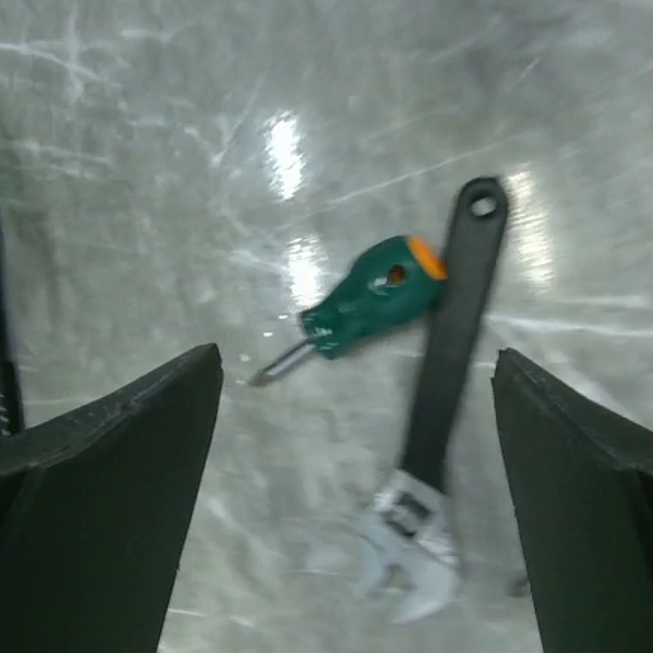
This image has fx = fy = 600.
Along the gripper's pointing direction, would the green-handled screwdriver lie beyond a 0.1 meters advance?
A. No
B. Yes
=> A. No
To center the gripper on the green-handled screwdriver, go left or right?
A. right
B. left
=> A. right
